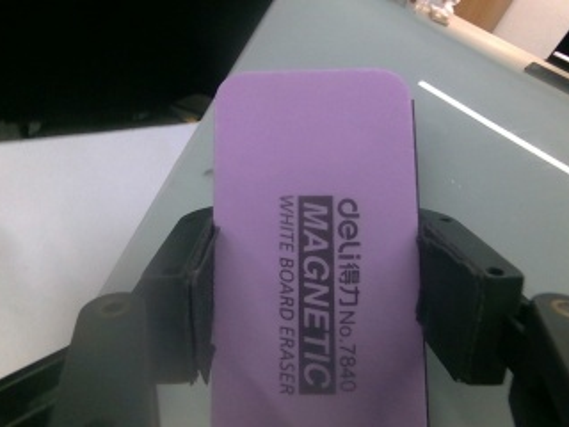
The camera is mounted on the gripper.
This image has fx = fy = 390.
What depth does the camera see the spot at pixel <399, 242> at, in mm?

83

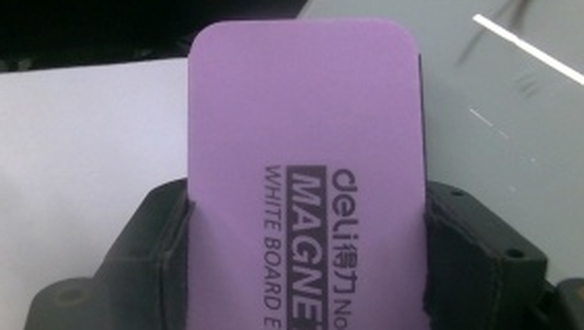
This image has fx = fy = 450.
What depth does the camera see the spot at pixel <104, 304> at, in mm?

61

